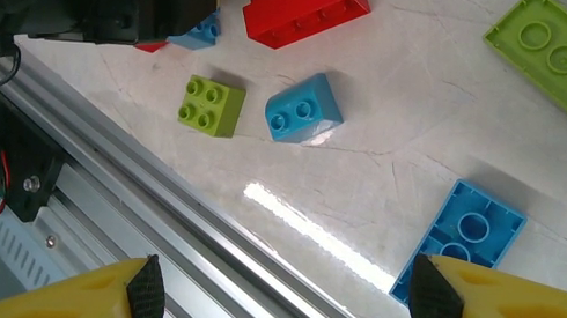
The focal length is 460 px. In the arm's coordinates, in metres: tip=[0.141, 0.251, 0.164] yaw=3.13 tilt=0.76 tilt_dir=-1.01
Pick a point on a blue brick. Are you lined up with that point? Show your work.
Blue brick: pixel (300, 112)
Where the gripper would land if lowered straight down: (426, 220)
Error right in the image ≈ -0.055 m
Error up in the image ≈ 0.055 m
Image right, in the arm's axes = (cos(yaw), sin(yaw)) = (cos(3.13), sin(3.13)) = (-1.000, 0.012)
Image up, in the arm's axes = (-sin(yaw), cos(yaw)) = (-0.012, -1.000)
Move = error right × image right + error up × image up = -0.055 × (-1.000, 0.012) + 0.055 × (-0.012, -1.000) = (0.054, -0.056) m
New position = tip + move = (0.141, 0.251) + (0.054, -0.056) = (0.195, 0.195) m
Length of the move = √(0.054² + (-0.056)²) = 0.078 m
Lined up (within 0.02 m)? 0.078 ≥ 0.02, so no
